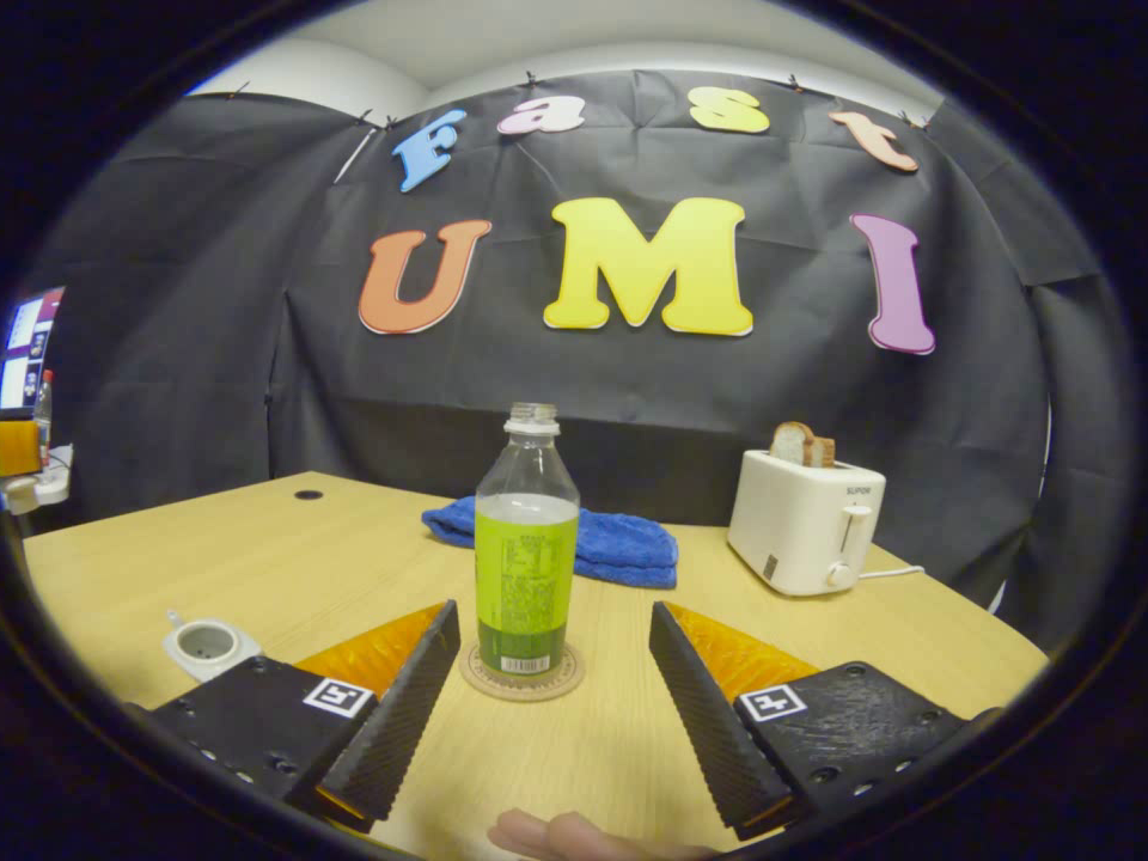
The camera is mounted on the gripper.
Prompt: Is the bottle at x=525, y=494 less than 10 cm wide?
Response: Yes.

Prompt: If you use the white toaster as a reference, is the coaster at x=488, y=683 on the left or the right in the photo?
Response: left

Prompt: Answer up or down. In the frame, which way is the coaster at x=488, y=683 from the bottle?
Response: down

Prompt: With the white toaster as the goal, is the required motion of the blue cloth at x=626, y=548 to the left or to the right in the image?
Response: right

